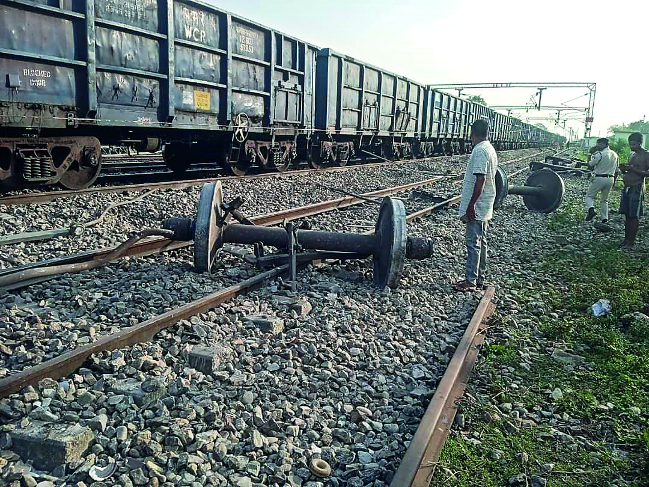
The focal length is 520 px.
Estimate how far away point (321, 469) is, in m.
2.387
